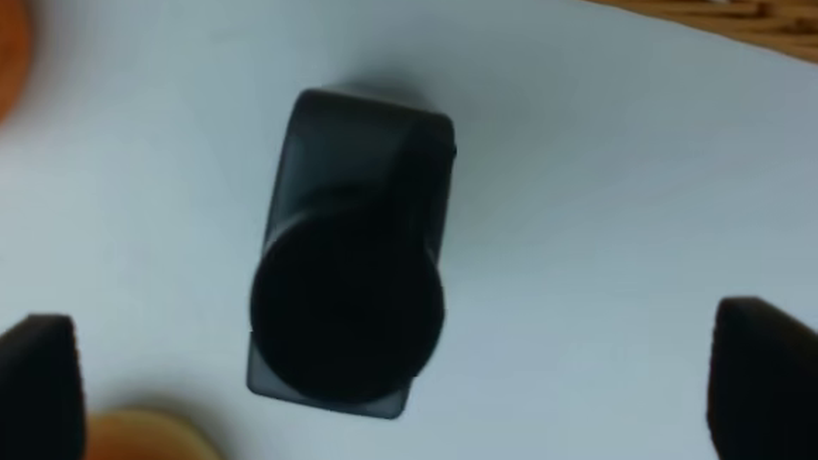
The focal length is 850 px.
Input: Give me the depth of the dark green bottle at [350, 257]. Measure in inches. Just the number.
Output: 5.6
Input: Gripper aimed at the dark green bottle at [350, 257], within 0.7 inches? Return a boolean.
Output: true
